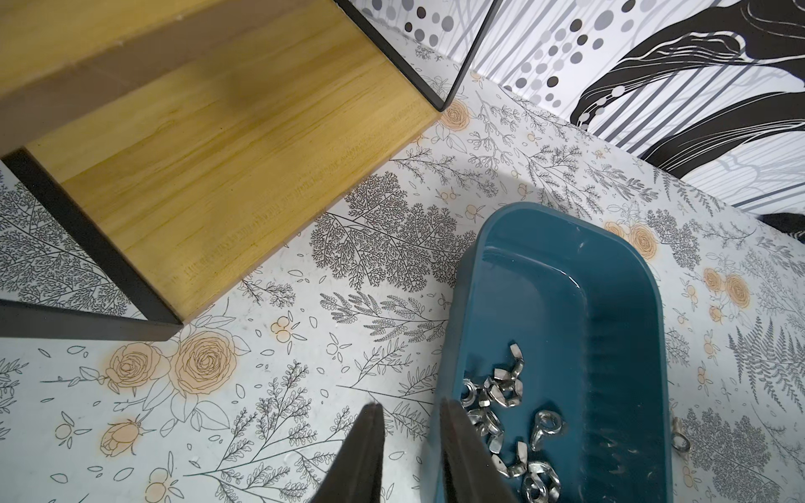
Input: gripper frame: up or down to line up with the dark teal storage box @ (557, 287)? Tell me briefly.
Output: You'd move down.
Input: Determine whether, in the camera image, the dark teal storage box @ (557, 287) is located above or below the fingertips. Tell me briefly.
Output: The dark teal storage box @ (557, 287) appears above the fingertips in the camera image.
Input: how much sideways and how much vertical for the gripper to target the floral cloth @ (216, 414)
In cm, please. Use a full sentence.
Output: You point straight at the floral cloth @ (216, 414) after moving 12.5 centimetres to the left and 8.6 centimetres down.
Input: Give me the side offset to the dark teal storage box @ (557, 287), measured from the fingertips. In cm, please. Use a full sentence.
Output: Taken left-right from the claw, the dark teal storage box is located 14.9 centimetres to the right.
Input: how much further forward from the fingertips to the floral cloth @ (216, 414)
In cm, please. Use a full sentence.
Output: Along where the gripper points, the separation between its tips and the floral cloth @ (216, 414) is 5.9 centimetres.
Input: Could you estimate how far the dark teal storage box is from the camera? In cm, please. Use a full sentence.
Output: The distance between the lens and the dark teal storage box is 27.6 centimetres.
